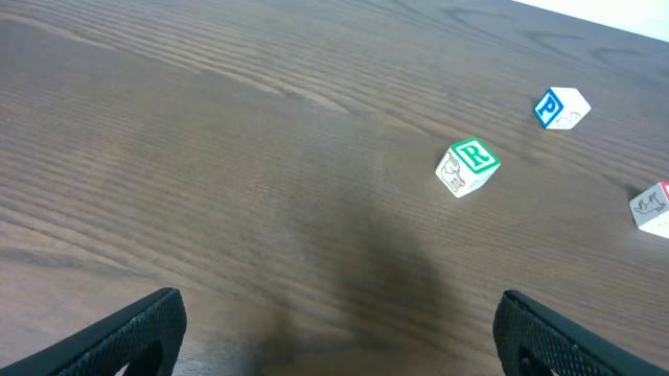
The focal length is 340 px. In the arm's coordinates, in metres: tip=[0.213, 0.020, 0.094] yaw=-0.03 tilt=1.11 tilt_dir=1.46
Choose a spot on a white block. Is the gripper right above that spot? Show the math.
White block: pixel (649, 205)
Where the gripper would land: (302, 370)
Offset right in the picture ≈ 0.269 m
Offset up in the picture ≈ 0.123 m
Picture right, in the arm's axes = (cos(yaw), sin(yaw)) = (cos(-0.03), sin(-0.03)) = (1.000, -0.030)
Picture up, in the arm's axes = (-sin(yaw), cos(yaw)) = (0.030, 1.000)
Move = offset right × picture right + offset up × picture up = 0.269 × (1.000, -0.030) + 0.123 × (0.030, 1.000) = (0.273, 0.115) m
Target = tip + move = (0.213, 0.020) + (0.273, 0.115) = (0.486, 0.135) m
Distance to move = √(0.273² + 0.115²) = 0.296 m
Lined up (within 0.02 m)? 0.296 ≥ 0.02, so no
